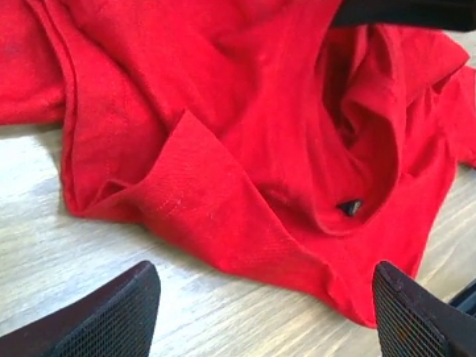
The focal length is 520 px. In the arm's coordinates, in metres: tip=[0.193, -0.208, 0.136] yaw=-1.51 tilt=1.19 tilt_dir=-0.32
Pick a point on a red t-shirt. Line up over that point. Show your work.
Red t-shirt: pixel (144, 17)
Spot straight below the gripper: (90, 281)
Offset right in the image ≈ 0.002 m
Offset up in the image ≈ 0.117 m
Image right, in the arm's axes = (cos(yaw), sin(yaw)) = (cos(-1.51), sin(-1.51)) = (0.061, -0.998)
Image up, in the arm's axes = (-sin(yaw), cos(yaw)) = (0.998, 0.061)
Move = offset right · image right + offset up · image up = 0.002 · (0.061, -0.998) + 0.117 · (0.998, 0.061) = (0.117, 0.005) m
New position = tip + move = (0.193, -0.208) + (0.117, 0.005) = (0.310, -0.203) m
Distance to move = √(0.117² + 0.005²) = 0.117 m
Already lined up (within 0.02 m)? 0.117 ≥ 0.02, so no
